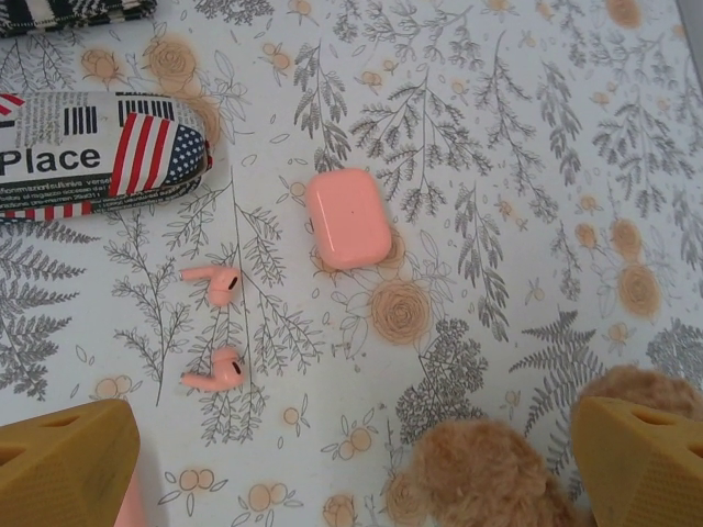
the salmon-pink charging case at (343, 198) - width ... 4.4 cm
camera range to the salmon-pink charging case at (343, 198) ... 25.4 cm
